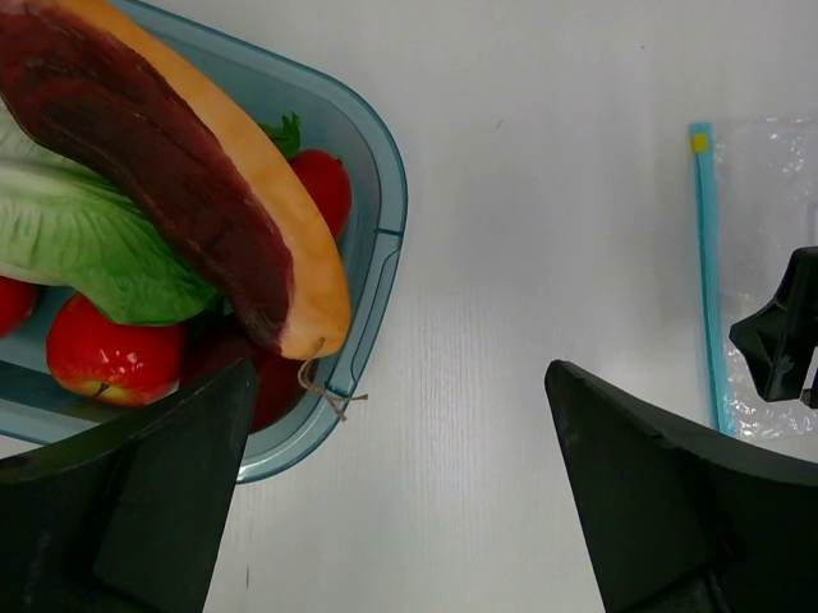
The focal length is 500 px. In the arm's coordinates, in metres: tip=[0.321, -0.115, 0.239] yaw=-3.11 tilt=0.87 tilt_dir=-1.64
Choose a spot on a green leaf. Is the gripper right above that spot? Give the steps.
Green leaf: pixel (72, 230)
Spot straight below the gripper: (375, 341)
Offset right in the picture ≈ -0.158 m
Offset up in the picture ≈ 0.058 m
Picture right, in the arm's axes = (cos(yaw), sin(yaw)) = (cos(-3.11), sin(-3.11)) = (-1.000, -0.032)
Picture up, in the arm's axes = (-sin(yaw), cos(yaw)) = (0.032, -1.000)
Move = offset right × picture right + offset up × picture up = -0.158 × (-1.000, -0.032) + 0.058 × (0.032, -1.000) = (0.160, -0.053) m
New position = tip + move = (0.321, -0.115) + (0.160, -0.053) = (0.481, -0.168) m
Length of the move = √(0.160² + (-0.053)²) = 0.169 m
Lined up (within 0.02 m)? 0.169 ≥ 0.02, so no
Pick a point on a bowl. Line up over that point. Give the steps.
Bowl: pixel (271, 86)
Spot straight below the gripper: (375, 341)
Offset right in the picture ≈ -0.064 m
Offset up in the picture ≈ 0.151 m
Picture right, in the arm's axes = (cos(yaw), sin(yaw)) = (cos(-3.11), sin(-3.11)) = (-1.000, -0.032)
Picture up, in the arm's axes = (-sin(yaw), cos(yaw)) = (0.032, -1.000)
Move = offset right × picture right + offset up × picture up = -0.064 × (-1.000, -0.032) + 0.151 × (0.032, -1.000) = (0.069, -0.149) m
New position = tip + move = (0.321, -0.115) + (0.069, -0.149) = (0.390, -0.264) m
Length of the move = √(0.069² + (-0.149)²) = 0.164 m
Lined up before moving (within 0.02 m)? 0.164 ≥ 0.02, so no
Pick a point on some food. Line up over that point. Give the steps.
Food: pixel (111, 363)
Spot straight below the gripper: (375, 341)
Offset right in the picture ≈ -0.148 m
Offset up in the picture ≈ -0.012 m
Picture right, in the arm's axes = (cos(yaw), sin(yaw)) = (cos(-3.11), sin(-3.11)) = (-1.000, -0.032)
Picture up, in the arm's axes = (-sin(yaw), cos(yaw)) = (0.032, -1.000)
Move = offset right × picture right + offset up × picture up = -0.148 × (-1.000, -0.032) + (-0.012) × (0.032, -1.000) = (0.148, 0.017) m
New position = tip + move = (0.321, -0.115) + (0.148, 0.017) = (0.469, -0.098) m
Length of the move = √(0.148² + 0.017²) = 0.149 m
Lined up before moving (within 0.02 m)? 0.149 ≥ 0.02, so no
